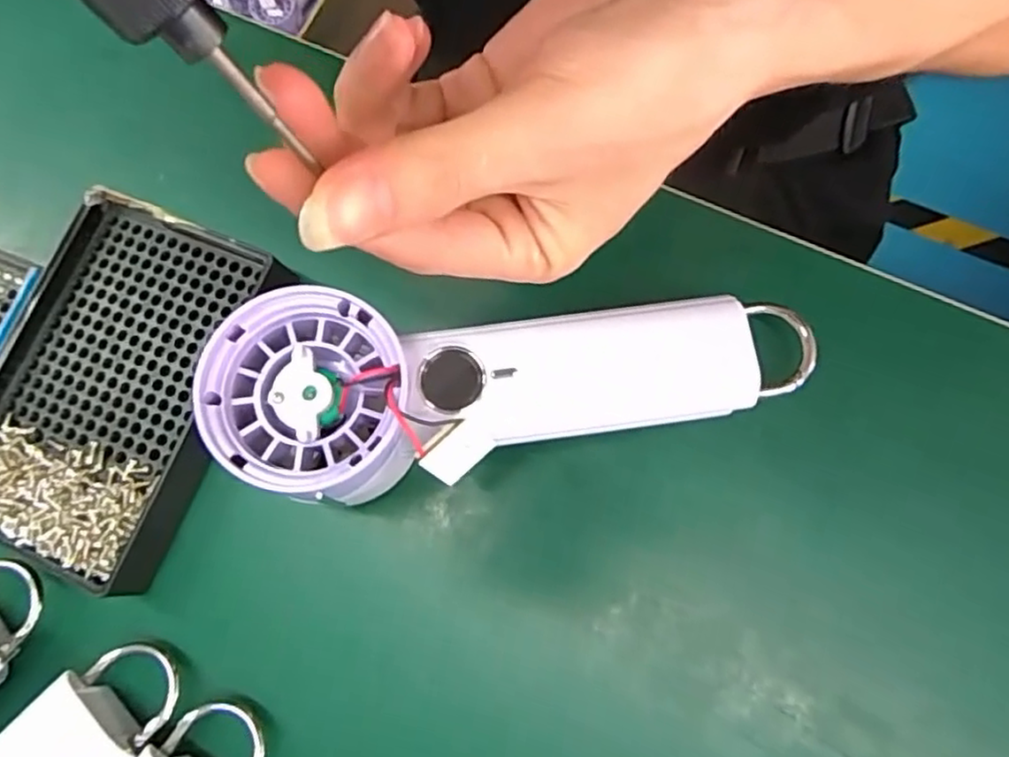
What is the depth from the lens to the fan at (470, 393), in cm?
22.6
